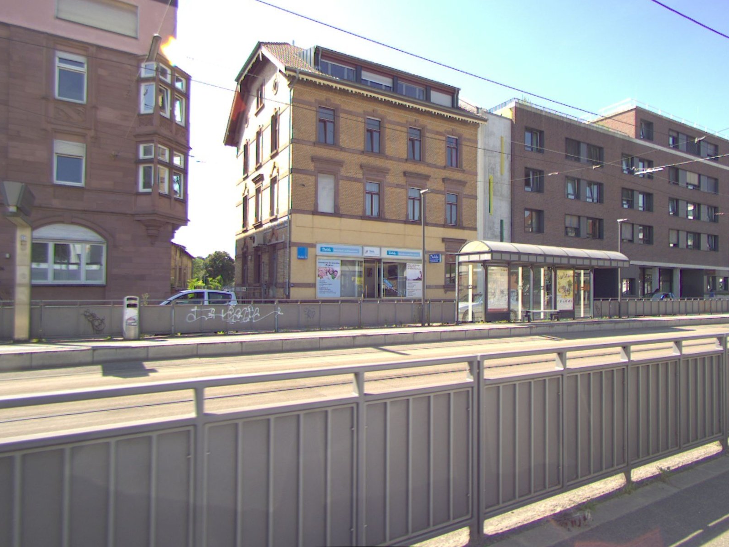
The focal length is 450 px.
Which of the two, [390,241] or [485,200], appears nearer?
[390,241]

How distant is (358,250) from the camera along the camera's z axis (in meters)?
26.0

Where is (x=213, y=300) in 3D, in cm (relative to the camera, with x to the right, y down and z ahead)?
(-501, 86, 1497)

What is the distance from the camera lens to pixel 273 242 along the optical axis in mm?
25990

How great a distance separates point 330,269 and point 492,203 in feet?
44.4

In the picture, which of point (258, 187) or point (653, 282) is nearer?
point (258, 187)

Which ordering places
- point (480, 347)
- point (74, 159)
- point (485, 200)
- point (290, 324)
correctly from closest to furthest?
point (480, 347) → point (290, 324) → point (74, 159) → point (485, 200)

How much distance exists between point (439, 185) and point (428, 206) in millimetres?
1734

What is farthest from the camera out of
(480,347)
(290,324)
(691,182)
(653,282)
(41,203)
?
(691,182)

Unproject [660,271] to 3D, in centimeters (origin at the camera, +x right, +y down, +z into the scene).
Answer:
(3276, -21, 4899)

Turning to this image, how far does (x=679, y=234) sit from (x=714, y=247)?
7.15 m

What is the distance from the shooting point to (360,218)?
85.6ft

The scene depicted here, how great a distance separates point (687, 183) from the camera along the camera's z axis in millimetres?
45358

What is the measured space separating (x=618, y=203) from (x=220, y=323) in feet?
125

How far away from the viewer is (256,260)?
2991 cm

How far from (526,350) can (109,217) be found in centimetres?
1803

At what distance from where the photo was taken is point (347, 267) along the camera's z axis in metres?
26.5

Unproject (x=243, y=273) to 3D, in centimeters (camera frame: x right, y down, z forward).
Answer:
(-831, -1, 3118)

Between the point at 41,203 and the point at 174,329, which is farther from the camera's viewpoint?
the point at 41,203

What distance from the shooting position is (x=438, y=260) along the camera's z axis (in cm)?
2889

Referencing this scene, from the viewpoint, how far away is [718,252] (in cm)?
4762

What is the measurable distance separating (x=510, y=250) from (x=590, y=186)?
26.2 m

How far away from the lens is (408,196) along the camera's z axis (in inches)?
1127
